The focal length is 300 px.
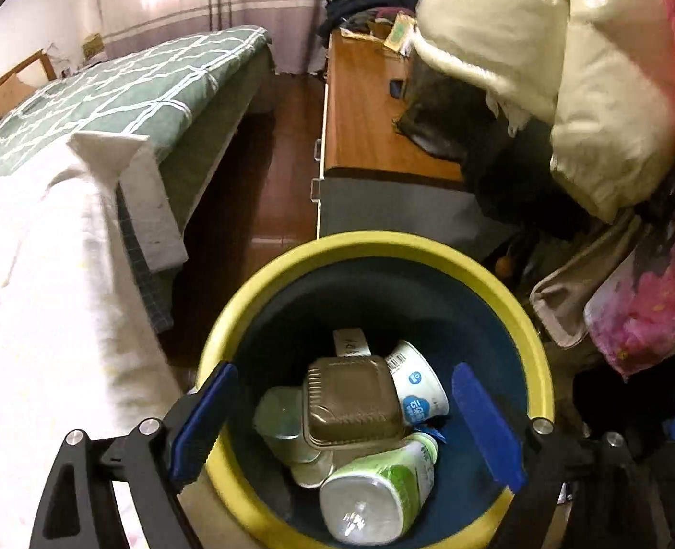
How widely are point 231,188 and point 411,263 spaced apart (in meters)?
1.349

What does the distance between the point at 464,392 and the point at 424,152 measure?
523mm

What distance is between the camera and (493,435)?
2.78 inches

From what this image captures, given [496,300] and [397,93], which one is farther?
[397,93]

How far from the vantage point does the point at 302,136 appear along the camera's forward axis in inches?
65.65

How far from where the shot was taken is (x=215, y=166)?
0.998 metres

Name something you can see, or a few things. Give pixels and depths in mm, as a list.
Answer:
- yellow-rimmed bin (513, 308): 191 mm
- paper cup (419, 384): 245 mm
- white-and-green bottle (378, 490): 122 mm
- brown lidded container (352, 404): 199 mm

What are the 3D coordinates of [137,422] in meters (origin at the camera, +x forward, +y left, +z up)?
(0.096, 0.089, -0.064)

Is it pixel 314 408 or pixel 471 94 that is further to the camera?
pixel 471 94

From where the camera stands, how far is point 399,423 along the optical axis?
0.193 m

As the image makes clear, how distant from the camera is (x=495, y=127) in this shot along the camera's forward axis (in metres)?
0.275

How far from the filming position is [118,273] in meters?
0.167

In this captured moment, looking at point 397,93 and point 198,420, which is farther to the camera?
point 397,93

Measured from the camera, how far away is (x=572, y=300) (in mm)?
212

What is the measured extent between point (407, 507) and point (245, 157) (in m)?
1.691

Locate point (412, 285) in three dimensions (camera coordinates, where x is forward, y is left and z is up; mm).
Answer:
(234, -60, -9)

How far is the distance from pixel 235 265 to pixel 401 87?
861 millimetres

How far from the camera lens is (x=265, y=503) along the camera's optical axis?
0.124 metres
